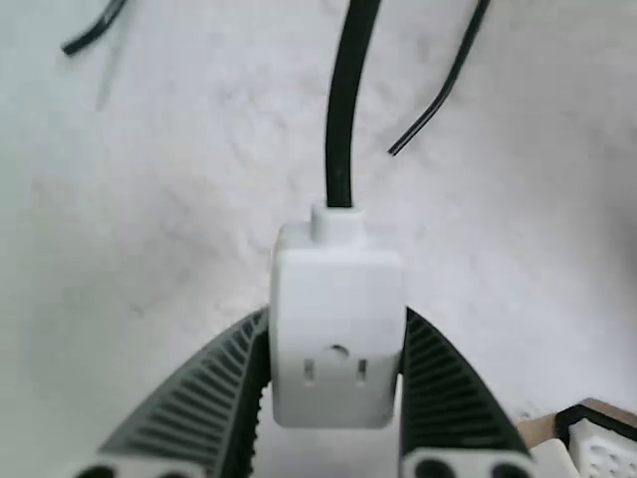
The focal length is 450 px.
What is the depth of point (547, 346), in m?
0.233
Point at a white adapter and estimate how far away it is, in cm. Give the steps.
Location: (336, 289)
Opposite edges: (337, 208), (337, 427)
Size in the image = 427 - 208 = 219 px
Real size ≈ 5.5 cm
Depth = focal length · real size / size in the image = 450 · 5.5 / 219 = 11.3 cm
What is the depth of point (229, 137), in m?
0.204
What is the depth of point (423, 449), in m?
0.080
